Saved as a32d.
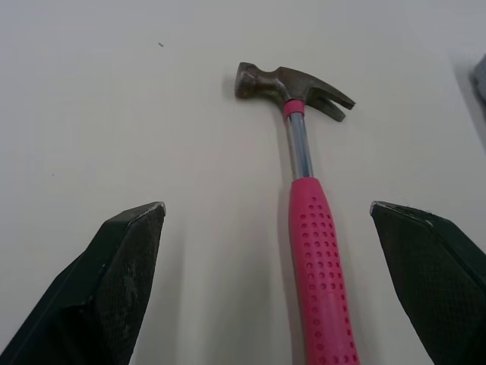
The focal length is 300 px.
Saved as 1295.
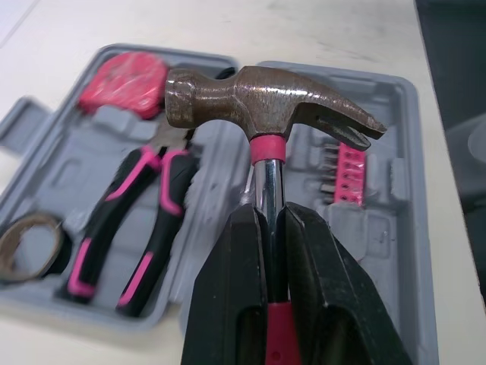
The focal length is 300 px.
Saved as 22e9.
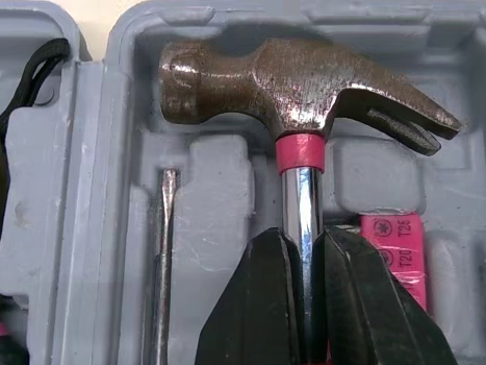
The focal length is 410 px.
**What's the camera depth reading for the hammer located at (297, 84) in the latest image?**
roughly 10.2cm

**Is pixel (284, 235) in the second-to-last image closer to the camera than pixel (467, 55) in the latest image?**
yep

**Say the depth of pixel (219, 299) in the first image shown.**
roughly 13.3cm

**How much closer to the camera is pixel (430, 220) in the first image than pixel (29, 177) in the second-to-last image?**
11.2cm

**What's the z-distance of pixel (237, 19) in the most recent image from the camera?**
roughly 11.9cm

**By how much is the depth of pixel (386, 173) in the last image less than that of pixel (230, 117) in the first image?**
7.2cm

